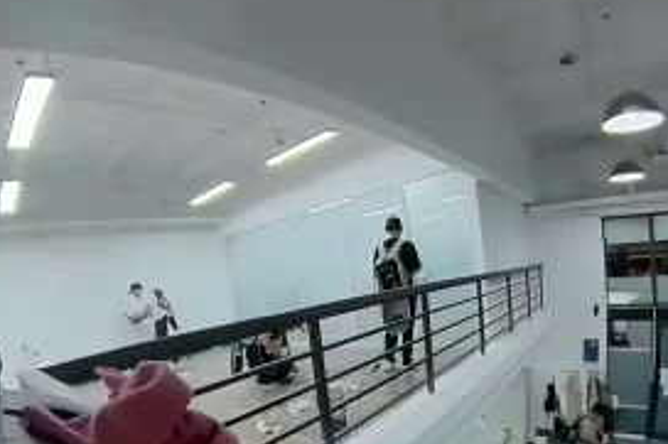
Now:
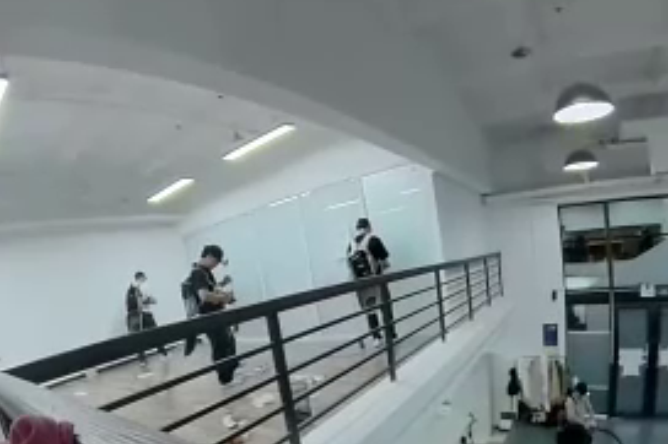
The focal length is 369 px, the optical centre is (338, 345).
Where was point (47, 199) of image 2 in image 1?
[91, 199]
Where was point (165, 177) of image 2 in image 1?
[207, 180]
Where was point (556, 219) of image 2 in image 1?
[600, 231]
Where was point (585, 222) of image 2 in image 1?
[629, 234]
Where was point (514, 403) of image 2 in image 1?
[550, 420]
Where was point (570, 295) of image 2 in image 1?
[613, 310]
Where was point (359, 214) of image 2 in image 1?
[391, 219]
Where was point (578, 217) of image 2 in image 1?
[622, 229]
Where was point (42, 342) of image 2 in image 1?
[80, 341]
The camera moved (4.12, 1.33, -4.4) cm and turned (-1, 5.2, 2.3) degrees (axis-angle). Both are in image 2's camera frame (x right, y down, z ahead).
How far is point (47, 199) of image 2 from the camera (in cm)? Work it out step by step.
Match in image 1: (91, 199)
Lens distortion: too large to triangulate
Estimated depth ≈ 490.6 cm
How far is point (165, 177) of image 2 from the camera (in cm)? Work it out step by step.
Match in image 1: (207, 180)
Lens distortion: too large to triangulate
Estimated depth ≈ 640.4 cm
